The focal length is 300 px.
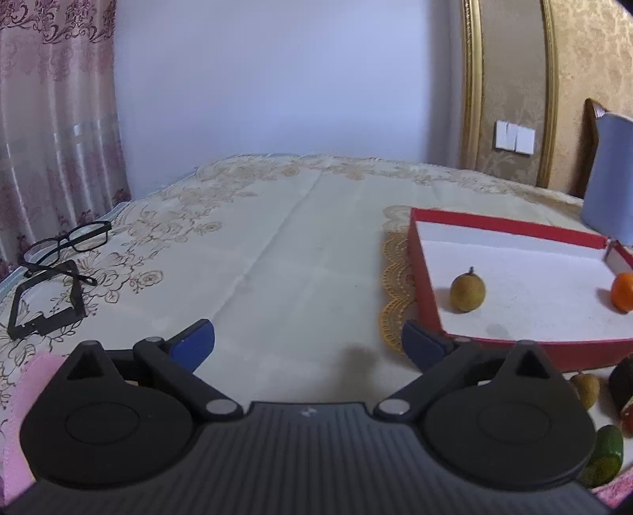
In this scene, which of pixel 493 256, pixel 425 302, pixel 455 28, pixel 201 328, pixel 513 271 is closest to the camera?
pixel 201 328

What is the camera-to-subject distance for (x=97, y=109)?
31.48 inches

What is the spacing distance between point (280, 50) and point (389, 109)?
40.3 cm

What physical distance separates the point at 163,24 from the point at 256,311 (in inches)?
43.66

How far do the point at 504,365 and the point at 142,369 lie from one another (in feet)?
0.368

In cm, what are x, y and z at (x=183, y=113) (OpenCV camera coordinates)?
(-44.3, -48.2, 89.9)

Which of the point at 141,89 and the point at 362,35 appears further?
the point at 141,89

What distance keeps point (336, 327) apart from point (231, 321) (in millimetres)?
75

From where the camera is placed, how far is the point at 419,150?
0.908 metres

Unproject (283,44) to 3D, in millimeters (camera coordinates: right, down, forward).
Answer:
(-81, -660, 782)

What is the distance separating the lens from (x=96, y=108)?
0.797 metres

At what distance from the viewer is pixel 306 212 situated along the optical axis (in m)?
0.384

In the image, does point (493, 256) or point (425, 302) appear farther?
point (493, 256)

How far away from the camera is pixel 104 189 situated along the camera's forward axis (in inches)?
36.74

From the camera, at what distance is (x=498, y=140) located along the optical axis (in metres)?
0.769

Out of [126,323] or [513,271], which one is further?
[513,271]

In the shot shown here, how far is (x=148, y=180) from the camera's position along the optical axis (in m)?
1.020

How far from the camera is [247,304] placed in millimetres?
220

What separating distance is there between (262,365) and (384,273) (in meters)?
0.138

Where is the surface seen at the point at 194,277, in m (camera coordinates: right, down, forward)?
(-0.102, 0.025, 0.250)

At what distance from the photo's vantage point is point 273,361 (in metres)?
0.172

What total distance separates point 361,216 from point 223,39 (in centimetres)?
85.2

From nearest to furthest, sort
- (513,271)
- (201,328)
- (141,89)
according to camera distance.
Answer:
(201,328), (513,271), (141,89)
